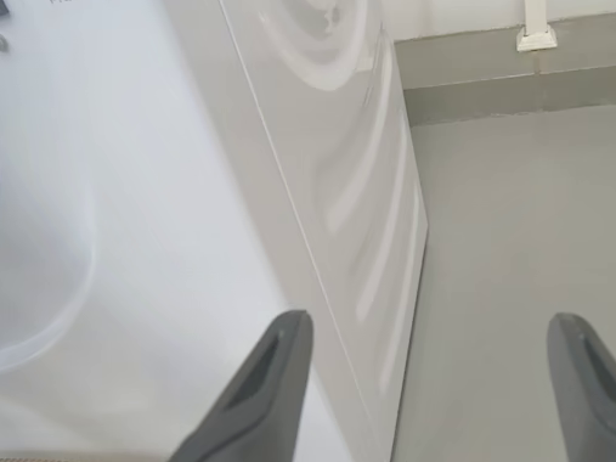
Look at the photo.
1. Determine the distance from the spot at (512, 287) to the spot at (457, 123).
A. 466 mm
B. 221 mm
A
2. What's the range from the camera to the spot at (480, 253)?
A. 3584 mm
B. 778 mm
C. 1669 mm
B
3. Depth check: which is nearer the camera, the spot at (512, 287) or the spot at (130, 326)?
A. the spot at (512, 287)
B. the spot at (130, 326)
B
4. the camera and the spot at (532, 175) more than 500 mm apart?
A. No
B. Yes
B
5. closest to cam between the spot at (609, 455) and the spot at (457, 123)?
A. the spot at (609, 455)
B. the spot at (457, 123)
A
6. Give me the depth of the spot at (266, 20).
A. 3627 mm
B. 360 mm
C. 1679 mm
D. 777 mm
B
